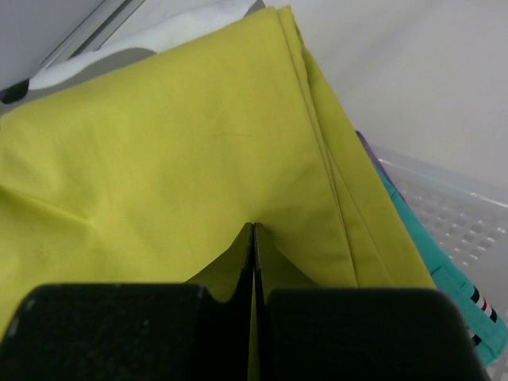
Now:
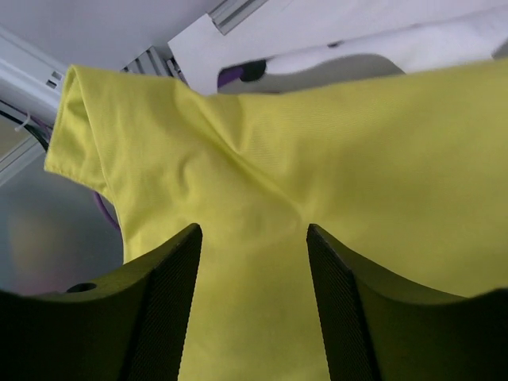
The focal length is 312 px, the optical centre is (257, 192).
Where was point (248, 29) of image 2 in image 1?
hidden
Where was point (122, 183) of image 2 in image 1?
out of view
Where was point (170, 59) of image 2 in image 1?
hidden
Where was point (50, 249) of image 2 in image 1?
out of view
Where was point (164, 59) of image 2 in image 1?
hidden
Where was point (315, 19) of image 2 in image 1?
hidden
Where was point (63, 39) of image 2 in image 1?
out of view
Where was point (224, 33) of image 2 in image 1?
hidden
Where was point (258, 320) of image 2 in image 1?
hidden
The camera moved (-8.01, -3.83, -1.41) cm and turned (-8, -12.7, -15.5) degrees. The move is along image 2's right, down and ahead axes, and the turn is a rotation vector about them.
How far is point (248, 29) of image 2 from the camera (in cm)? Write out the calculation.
In image 1: hidden, so can't triangulate
Depth by eye ≈ 54.6 cm
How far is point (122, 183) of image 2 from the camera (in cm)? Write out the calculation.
In image 1: out of view, so can't triangulate
Depth by eye ≈ 18.9 cm
